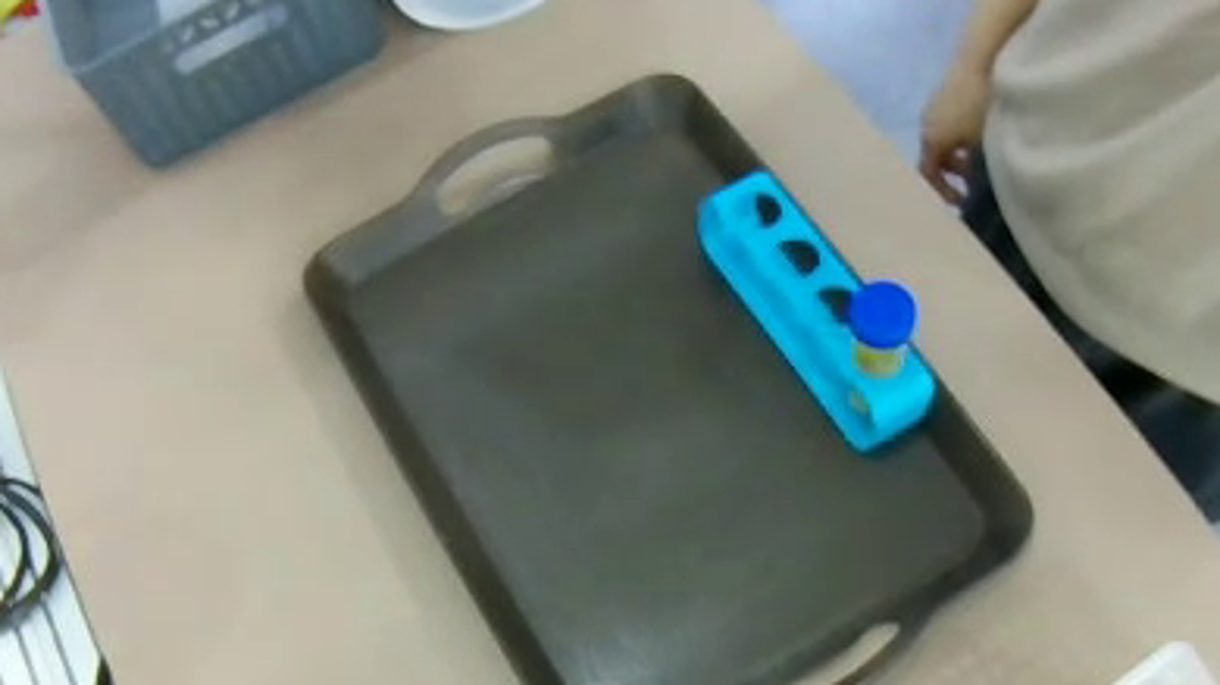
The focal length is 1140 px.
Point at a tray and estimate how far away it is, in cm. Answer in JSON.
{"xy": [689, 567], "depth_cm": 62.1}
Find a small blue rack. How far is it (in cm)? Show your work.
Position in the image: (758, 236)
Edges: (724, 189), (908, 431)
Size in the image = √((908 − 724)² + (431 − 189)²) = 304 px
Physical size ≈ 17.6 cm
Distance from the camera = focal length × physical size ÷ size in the image = 1140 × 17.6 ÷ 304 = 66.0 cm
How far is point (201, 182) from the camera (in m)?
0.751
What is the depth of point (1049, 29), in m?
0.650
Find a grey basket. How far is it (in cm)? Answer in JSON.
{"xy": [183, 82], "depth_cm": 69.8}
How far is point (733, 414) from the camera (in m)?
0.654
